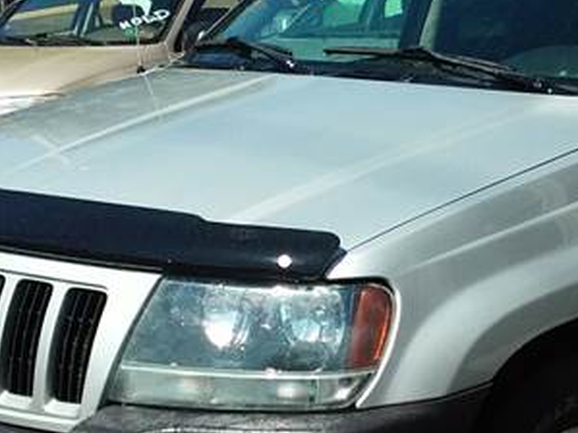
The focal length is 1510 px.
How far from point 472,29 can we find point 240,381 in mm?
1602

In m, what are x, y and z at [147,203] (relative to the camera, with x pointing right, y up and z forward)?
(-0.28, 0.02, 3.06)

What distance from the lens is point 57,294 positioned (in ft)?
9.75

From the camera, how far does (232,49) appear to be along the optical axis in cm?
449

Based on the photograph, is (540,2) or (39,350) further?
(540,2)

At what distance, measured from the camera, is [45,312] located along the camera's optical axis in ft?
9.84

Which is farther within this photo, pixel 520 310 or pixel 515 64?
pixel 515 64

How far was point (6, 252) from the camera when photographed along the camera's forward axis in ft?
10.1

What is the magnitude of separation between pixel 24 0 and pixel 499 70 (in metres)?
7.50

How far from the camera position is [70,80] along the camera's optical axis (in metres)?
9.30

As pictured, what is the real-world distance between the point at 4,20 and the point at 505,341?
8.45 metres

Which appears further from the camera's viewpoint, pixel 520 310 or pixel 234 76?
pixel 234 76

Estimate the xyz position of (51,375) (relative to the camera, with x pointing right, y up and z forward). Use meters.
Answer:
(-0.46, -0.31, 2.97)

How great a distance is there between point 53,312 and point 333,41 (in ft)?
5.23

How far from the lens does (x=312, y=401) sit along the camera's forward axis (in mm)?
2799

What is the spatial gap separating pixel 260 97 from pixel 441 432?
131cm

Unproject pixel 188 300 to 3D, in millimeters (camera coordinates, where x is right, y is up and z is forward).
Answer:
(-187, -158, 2865)

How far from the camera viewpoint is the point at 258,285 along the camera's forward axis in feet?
9.26

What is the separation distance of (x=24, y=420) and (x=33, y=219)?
1.30 ft

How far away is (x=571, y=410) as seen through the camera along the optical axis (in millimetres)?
3157

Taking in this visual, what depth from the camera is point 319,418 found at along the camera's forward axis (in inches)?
109
